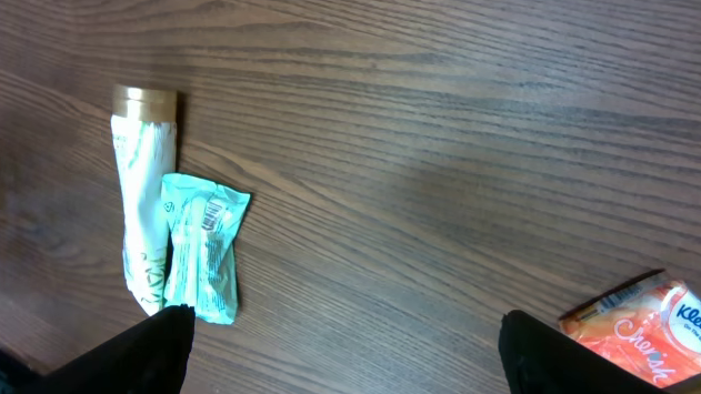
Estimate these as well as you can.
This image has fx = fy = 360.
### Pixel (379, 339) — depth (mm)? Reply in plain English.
The distance from the camera to pixel (379, 339) is 301 millimeters.

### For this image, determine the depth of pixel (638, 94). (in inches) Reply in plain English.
The distance from the camera to pixel (638, 94) is 9 inches.

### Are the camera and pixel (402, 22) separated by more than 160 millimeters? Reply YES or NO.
YES

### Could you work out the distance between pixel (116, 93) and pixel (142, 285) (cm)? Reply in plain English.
The actual distance between pixel (116, 93) and pixel (142, 285) is close to 17 centimeters.

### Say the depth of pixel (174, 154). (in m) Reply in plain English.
Looking through the camera, pixel (174, 154) is about 0.32 meters away.

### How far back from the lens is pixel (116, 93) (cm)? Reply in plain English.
In camera coordinates, pixel (116, 93) has a depth of 28 centimeters.

